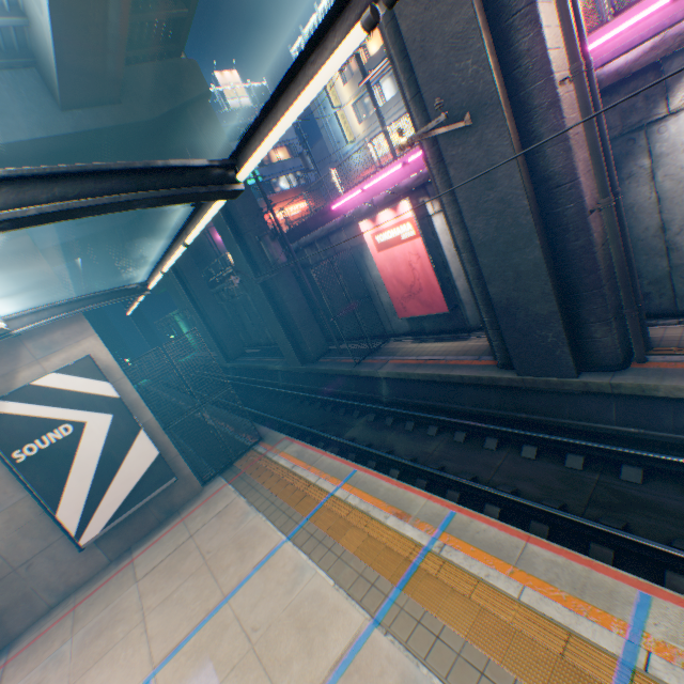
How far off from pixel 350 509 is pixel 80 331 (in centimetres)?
892

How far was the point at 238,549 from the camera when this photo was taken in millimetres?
8148

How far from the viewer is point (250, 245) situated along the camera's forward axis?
1766 cm

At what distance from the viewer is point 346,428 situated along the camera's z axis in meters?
13.7

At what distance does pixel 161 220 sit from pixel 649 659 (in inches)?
1272

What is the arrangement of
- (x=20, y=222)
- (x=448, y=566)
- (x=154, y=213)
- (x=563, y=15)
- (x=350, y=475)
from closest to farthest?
(x=20, y=222)
(x=448, y=566)
(x=563, y=15)
(x=350, y=475)
(x=154, y=213)

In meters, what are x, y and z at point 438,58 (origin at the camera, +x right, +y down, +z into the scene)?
(2.02, -5.91, 7.13)

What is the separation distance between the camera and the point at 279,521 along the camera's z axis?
27.9ft

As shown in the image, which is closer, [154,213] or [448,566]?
[448,566]

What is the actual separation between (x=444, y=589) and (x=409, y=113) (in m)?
10.5

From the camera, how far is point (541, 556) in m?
5.20

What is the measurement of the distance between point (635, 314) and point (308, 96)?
8.63 meters

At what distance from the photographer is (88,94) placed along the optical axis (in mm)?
12492

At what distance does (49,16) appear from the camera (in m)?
9.19

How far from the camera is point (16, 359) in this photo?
899 cm

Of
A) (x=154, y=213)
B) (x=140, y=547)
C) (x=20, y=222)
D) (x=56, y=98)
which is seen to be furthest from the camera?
(x=154, y=213)

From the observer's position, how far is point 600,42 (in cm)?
736

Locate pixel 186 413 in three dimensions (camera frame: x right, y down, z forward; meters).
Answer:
(-5.21, 2.38, 11.46)

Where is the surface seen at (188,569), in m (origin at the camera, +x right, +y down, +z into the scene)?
(-3.72, 5.51, 8.30)

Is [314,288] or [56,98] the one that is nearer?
[56,98]

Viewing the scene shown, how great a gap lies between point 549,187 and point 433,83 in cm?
337

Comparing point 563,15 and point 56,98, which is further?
point 56,98

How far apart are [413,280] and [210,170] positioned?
35.1ft
